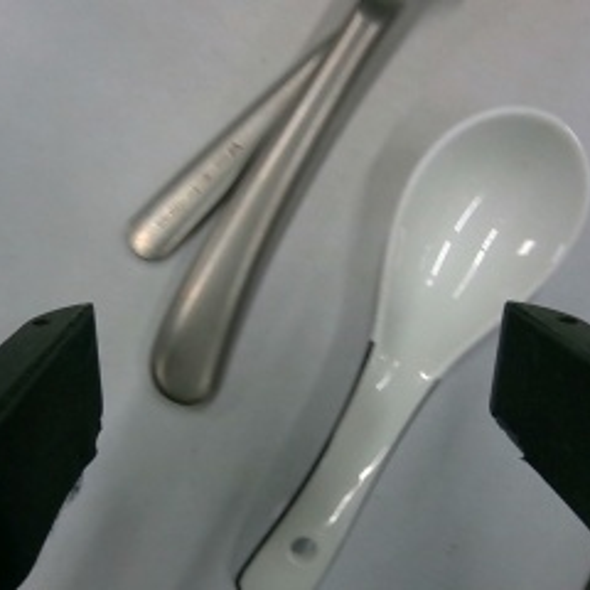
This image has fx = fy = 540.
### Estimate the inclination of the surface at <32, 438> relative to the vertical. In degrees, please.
9°

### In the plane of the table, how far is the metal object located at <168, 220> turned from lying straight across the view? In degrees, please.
48°

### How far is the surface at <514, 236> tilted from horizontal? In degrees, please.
8°

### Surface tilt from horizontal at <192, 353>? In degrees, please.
3°

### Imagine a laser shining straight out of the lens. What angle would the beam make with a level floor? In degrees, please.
80°

